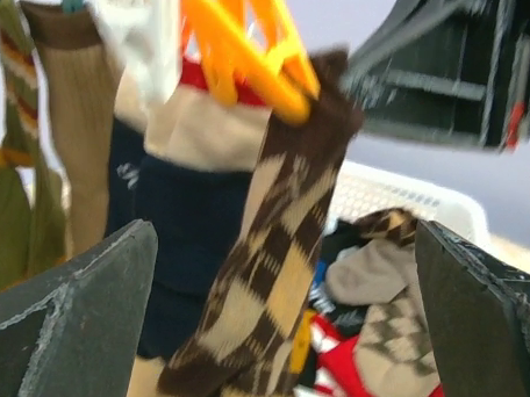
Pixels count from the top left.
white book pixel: white book not visible
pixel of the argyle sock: [271, 264]
